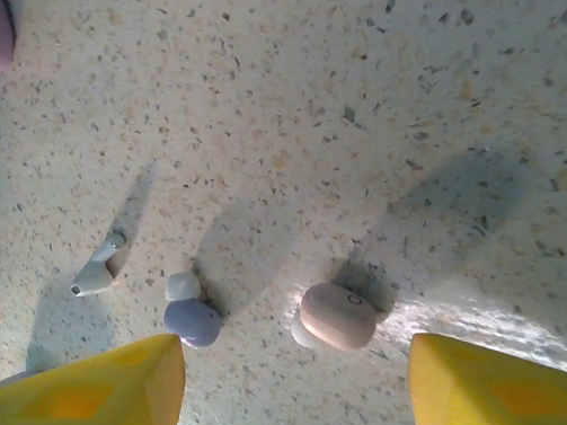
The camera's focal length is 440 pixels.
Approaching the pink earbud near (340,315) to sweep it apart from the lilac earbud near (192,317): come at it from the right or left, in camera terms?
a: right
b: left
b
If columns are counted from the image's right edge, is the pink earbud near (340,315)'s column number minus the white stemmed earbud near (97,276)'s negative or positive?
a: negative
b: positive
a
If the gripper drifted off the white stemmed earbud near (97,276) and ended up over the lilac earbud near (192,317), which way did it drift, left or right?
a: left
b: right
b
